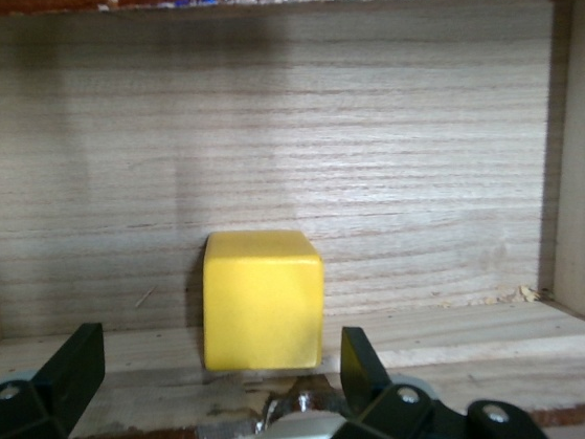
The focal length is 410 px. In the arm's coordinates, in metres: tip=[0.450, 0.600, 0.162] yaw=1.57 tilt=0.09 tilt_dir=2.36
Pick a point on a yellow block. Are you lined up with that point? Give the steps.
Yellow block: at (263, 276)
Spot straight below the gripper: (226, 329)
Offset right in the picture ≈ 0.016 m
Offset up in the picture ≈ 0.023 m
Picture right, in the arm's axes = (cos(yaw), sin(yaw)) = (cos(1.57), sin(1.57)) = (0.001, 1.000)
Picture up, in the arm's axes = (-sin(yaw), cos(yaw)) = (-1.000, 0.001)
Move = offset right × picture right + offset up × picture up = 0.016 × (0.001, 1.000) + 0.023 × (-1.000, 0.001) = (-0.023, 0.016) m
Target = tip + move = (0.450, 0.600) + (-0.023, 0.016) = (0.427, 0.616) m
Length of the move = √((-0.023)² + 0.016²) = 0.028 m
Lined up (within 0.02 m)? 0.028 ≥ 0.02, so no
